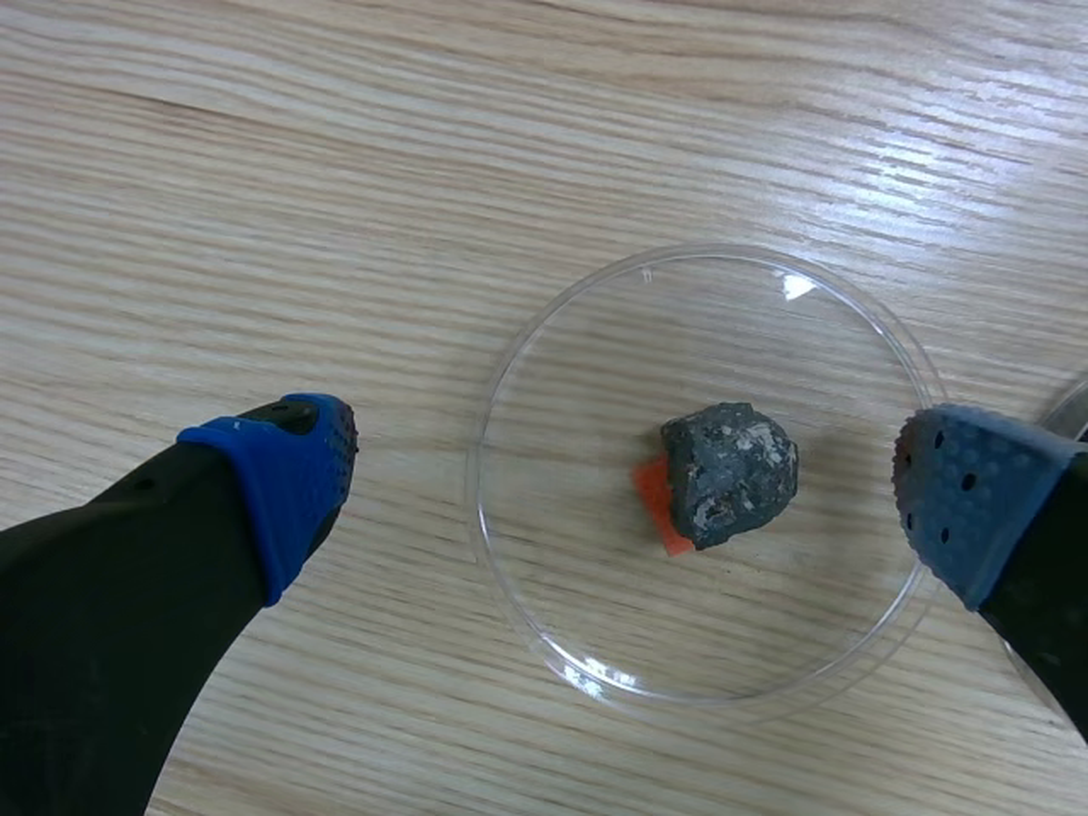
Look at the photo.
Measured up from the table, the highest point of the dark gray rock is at 0.019 m.
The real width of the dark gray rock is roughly 0.024 m.
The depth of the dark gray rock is 0.119 m.
